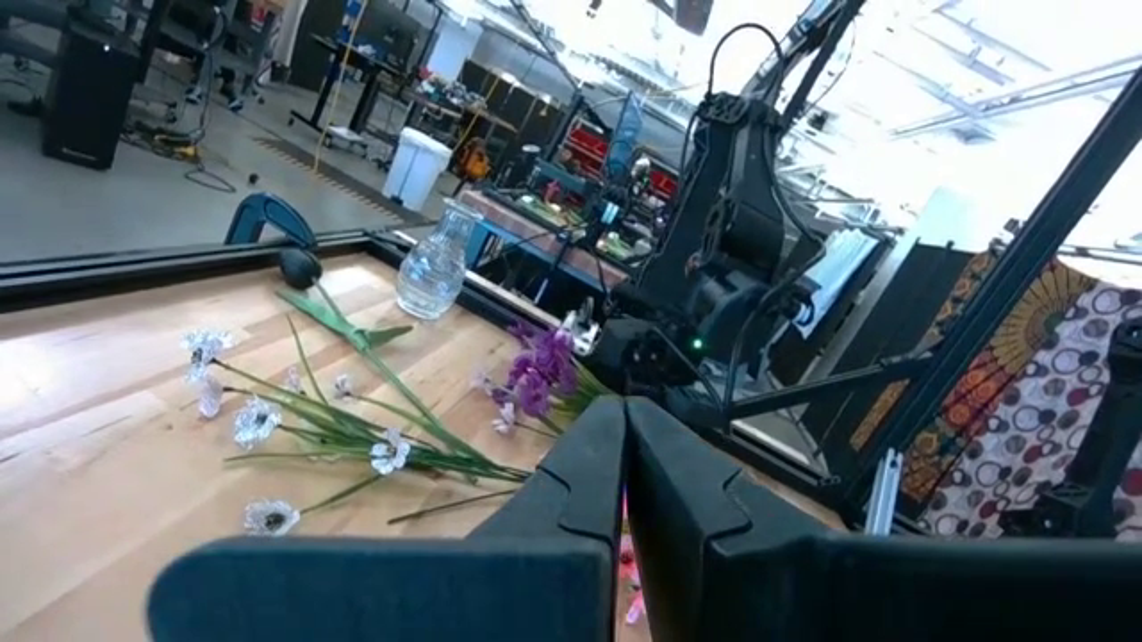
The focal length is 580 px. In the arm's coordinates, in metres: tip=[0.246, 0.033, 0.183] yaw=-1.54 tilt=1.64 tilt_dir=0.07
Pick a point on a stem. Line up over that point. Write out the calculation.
Stem: at (454, 505)
Spot straight below the gripper: below the image
Error right in the image ≈ -0.005 m
Error up in the image ≈ 0.247 m
Image right, in the arm's axes = (cos(yaw), sin(yaw)) = (cos(-1.54), sin(-1.54)) = (0.031, -1.000)
Image up, in the arm's axes = (-sin(yaw), cos(yaw)) = (1.000, 0.031)
Move = error right × image right + error up × image up = -0.005 × (0.031, -1.000) + 0.247 × (1.000, 0.031) = (0.247, 0.013) m
New position = tip + move = (0.246, 0.033) + (0.247, 0.013) = (0.493, 0.046) m
Length of the move = √(0.247² + 0.013²) = 0.247 m
Already lined up (within 0.02 m)? 0.247 ≥ 0.02, so no
